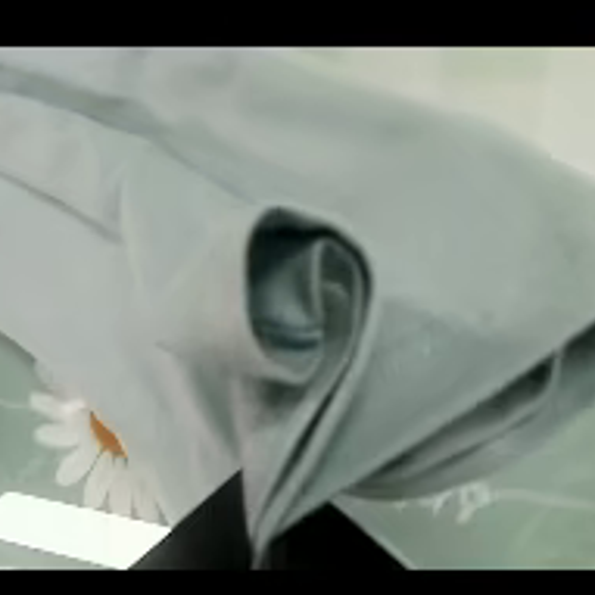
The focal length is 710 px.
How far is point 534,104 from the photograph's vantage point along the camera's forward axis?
0.290m

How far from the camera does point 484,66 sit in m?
0.292

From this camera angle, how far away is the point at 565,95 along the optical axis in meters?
0.285

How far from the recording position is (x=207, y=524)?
14.6 centimetres

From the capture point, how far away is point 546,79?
0.286m

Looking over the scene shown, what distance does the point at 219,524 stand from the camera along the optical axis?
0.147 meters

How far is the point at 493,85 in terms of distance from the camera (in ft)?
0.964
